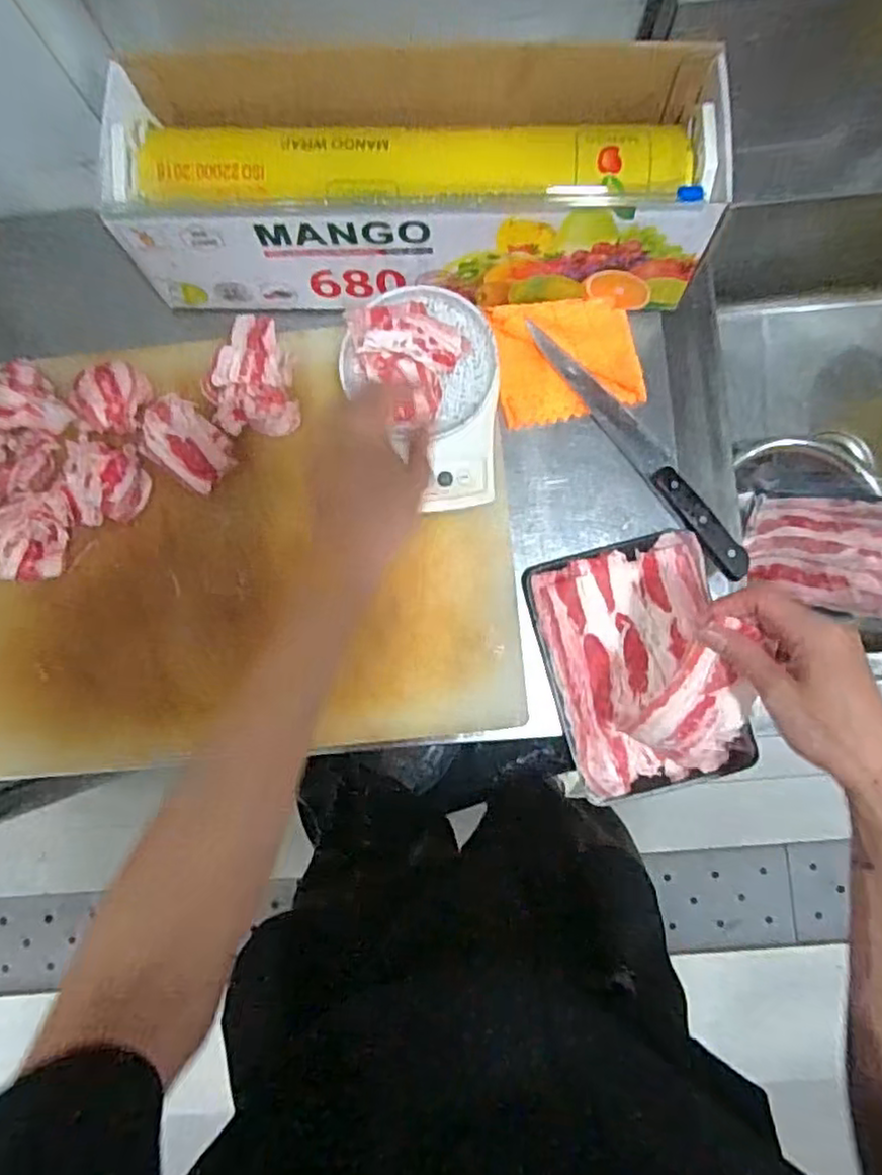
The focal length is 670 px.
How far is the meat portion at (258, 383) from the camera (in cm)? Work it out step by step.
Opposite edges: (260, 316), (260, 434)
Real span parallel to the image plane ≈ 10.9 cm
Span in the image = 434 − 316 = 118 px
Distance from the camera = focal length × real span ÷ span in the image = 670 × 10.9 ÷ 118 = 61.9 cm
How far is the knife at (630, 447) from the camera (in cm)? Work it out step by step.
Opposite edges: (531, 323), (743, 580)
Real span parallel to the image plane ≈ 31.7 cm
Span in the image = √((743 − 531)² + (580 − 323)²) = 333 px
Distance from the camera = focal length × real span ÷ span in the image = 670 × 31.7 ÷ 333 = 63.8 cm
